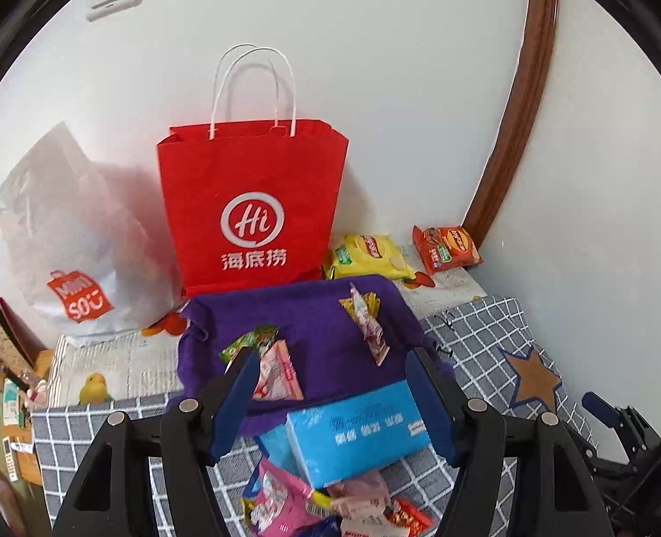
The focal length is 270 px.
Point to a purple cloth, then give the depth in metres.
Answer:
(320, 329), 0.403 metres

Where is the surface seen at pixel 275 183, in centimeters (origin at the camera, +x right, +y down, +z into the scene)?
(-6.8, -10.5, 31.4)

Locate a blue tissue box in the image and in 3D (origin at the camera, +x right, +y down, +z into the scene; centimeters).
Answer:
(359,434), at (2.9, 16.6, 23.3)

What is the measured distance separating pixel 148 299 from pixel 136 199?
0.521 feet

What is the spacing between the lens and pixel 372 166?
1.559 feet

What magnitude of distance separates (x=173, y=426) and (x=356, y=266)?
0.434m

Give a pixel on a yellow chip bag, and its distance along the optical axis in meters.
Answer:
(368, 254), 0.506 meters

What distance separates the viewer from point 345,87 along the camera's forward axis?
1.163 feet

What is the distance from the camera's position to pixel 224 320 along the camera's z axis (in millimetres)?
386

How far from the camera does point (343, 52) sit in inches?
12.20

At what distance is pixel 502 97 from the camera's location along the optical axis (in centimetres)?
43.8

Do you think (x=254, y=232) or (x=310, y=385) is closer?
(x=310, y=385)

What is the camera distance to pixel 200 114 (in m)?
0.303

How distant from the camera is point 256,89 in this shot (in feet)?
1.026

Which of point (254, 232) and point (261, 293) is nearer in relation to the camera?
point (254, 232)

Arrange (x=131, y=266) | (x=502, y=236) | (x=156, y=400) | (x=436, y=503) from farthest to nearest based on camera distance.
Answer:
(x=502, y=236) > (x=131, y=266) > (x=156, y=400) > (x=436, y=503)

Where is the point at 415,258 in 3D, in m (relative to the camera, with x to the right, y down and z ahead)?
(0.197, -0.023, 0.603)

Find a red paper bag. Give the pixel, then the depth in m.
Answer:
(254, 206), 0.327 m

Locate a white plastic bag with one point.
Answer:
[71,250]

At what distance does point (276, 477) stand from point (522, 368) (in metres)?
0.451

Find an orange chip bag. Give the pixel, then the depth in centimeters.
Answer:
[447,248], 58.7 centimeters

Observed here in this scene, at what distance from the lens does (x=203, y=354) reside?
1.047 feet

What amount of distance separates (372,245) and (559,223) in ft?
1.452
